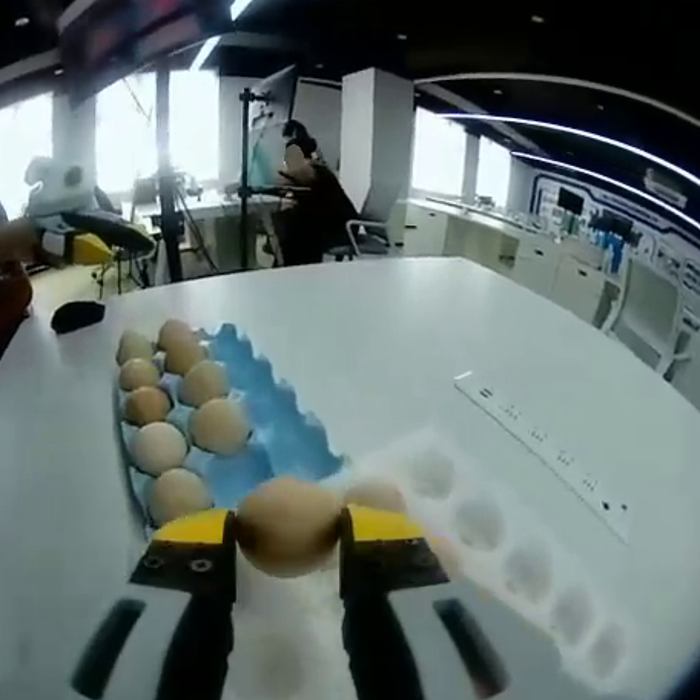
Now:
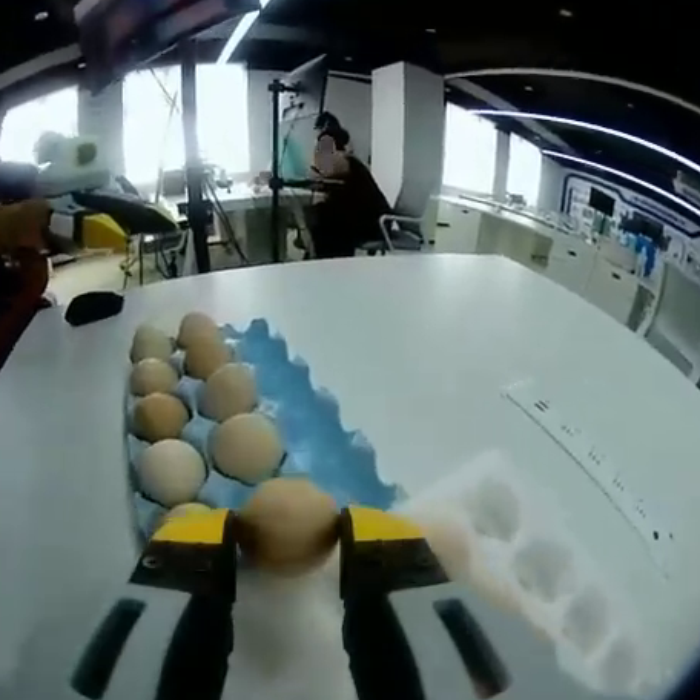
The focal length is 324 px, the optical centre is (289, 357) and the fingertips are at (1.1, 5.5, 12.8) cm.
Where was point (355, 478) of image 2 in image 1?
[310, 451]
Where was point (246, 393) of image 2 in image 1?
[218, 385]
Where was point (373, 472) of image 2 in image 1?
[325, 444]
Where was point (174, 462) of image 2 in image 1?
[162, 440]
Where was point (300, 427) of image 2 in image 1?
[263, 412]
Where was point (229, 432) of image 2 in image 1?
[205, 415]
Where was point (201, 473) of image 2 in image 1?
[184, 449]
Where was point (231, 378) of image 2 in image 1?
[205, 373]
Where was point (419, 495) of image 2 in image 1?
[363, 461]
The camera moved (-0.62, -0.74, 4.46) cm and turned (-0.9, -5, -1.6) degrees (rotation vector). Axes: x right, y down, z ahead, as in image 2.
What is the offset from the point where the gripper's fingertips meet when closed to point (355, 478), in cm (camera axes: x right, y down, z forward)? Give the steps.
Match in image 1: (310, 451)
Lens distortion: too large to triangulate
Estimated depth: about 18.6 cm
Right of the camera: about 4.1 cm
Down from the camera: about 7.4 cm
From the fingertips = (right, down, depth) - fingertips = (4.1, 7.4, 18.6) - (1.1, 5.5, 12.8) = (3.0, 1.9, 5.8) cm
Would closing now pinch that exact spot? no
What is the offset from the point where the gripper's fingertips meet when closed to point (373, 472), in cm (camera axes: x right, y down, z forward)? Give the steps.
Match in image 1: (325, 444)
Lens distortion: too large to triangulate
Estimated depth: about 18.6 cm
Right of the camera: about 5.2 cm
Down from the camera: about 7.1 cm
From the fingertips = (right, down, depth) - fingertips = (5.2, 7.1, 18.6) - (1.1, 5.5, 12.8) = (4.1, 1.6, 5.8) cm
Would closing now pinch that exact spot? no
